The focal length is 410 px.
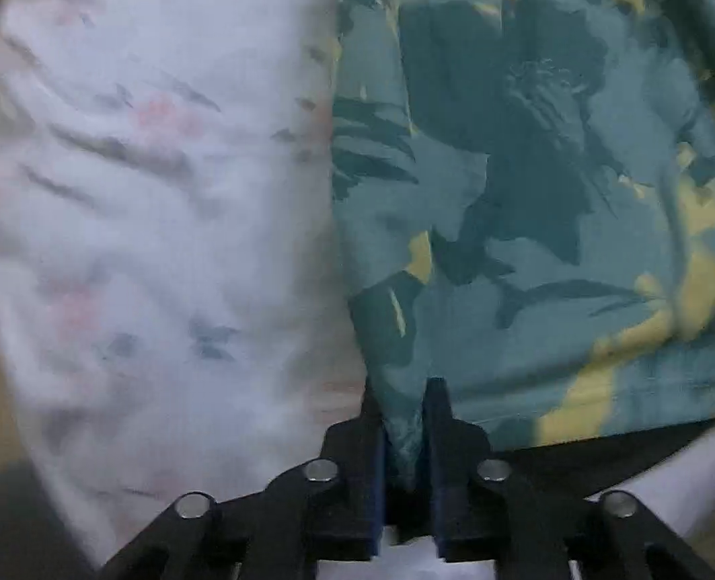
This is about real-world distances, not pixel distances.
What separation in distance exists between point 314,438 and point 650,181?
15.8cm

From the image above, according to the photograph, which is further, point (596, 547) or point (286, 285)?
point (286, 285)

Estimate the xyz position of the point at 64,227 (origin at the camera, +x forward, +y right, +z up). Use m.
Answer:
(0.123, -0.109, 0.022)

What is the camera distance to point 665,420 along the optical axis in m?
0.124

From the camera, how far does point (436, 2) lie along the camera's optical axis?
12.3 centimetres

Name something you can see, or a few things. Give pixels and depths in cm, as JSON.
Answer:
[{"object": "white floral bed sheet", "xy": [142, 177], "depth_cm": 12.9}, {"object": "pants", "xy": [532, 177], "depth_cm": 12.9}]

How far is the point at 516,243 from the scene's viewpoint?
129 mm

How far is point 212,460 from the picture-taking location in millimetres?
127

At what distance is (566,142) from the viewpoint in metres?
0.129

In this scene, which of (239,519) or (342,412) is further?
(342,412)

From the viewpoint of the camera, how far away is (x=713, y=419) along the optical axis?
125 mm

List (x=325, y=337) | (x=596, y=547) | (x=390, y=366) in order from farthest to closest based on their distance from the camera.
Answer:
(x=325, y=337)
(x=390, y=366)
(x=596, y=547)

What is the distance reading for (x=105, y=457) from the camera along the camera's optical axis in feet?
0.389

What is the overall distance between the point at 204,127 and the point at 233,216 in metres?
0.037

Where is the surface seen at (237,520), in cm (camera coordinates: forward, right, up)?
(7.0, -2.5, -4.5)

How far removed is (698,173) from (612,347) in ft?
0.289

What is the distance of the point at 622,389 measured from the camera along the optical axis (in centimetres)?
12.7

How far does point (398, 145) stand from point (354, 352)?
6.6 centimetres
